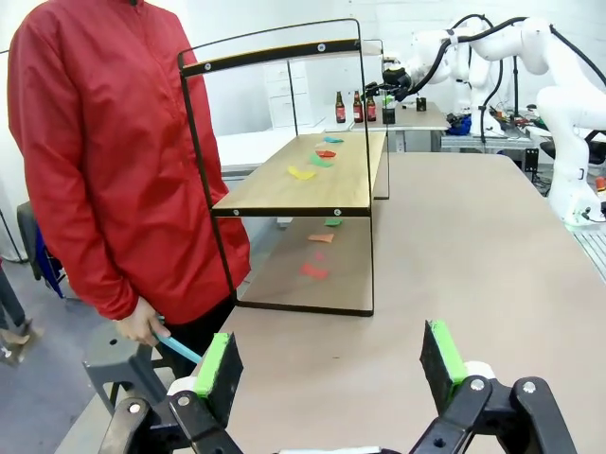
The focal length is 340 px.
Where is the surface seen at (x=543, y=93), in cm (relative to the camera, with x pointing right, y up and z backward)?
(66.7, 39.6, -75.3)

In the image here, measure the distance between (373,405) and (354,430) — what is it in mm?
37

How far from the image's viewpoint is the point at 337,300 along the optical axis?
0.487 meters

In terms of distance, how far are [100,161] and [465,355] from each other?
2.016 feet

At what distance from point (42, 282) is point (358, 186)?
2.950m

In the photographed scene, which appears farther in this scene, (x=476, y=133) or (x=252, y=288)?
(x=476, y=133)

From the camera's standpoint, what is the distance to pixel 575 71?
66.6 centimetres

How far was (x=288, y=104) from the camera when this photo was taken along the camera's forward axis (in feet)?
6.966

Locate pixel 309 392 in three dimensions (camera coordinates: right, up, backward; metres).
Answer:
(0.002, -0.175, -0.352)

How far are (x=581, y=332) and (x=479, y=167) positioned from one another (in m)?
0.674

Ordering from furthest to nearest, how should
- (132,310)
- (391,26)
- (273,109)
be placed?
(391,26) > (273,109) > (132,310)

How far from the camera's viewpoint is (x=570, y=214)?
799 millimetres

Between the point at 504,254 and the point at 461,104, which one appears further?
the point at 461,104

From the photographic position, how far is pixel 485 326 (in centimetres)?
39.4

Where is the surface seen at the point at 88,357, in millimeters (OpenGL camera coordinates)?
(-788, -447, -1007)

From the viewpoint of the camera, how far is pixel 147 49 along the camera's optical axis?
538mm

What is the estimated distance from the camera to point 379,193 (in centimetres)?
81.2

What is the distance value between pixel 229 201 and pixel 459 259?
37.7cm

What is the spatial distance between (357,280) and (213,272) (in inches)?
12.45

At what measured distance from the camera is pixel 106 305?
1.801 feet

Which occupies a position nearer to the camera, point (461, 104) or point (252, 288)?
point (252, 288)

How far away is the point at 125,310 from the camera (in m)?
0.567

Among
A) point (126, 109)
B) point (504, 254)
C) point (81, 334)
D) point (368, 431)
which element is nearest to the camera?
point (368, 431)
